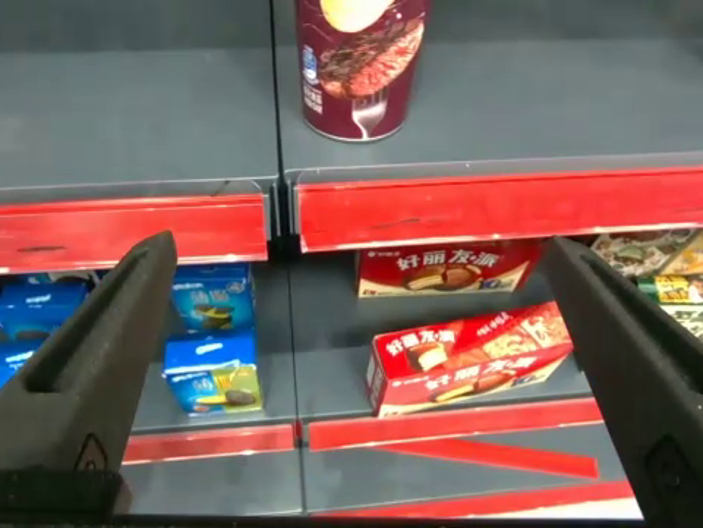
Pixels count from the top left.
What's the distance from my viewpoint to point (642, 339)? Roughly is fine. Around 9 cm
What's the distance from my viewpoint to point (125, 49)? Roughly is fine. Around 33 cm
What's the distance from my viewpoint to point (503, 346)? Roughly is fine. Around 50 cm
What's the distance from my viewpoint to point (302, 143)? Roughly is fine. Around 27 cm
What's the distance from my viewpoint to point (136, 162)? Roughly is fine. Around 27 cm
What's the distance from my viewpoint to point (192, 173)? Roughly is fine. Around 26 cm
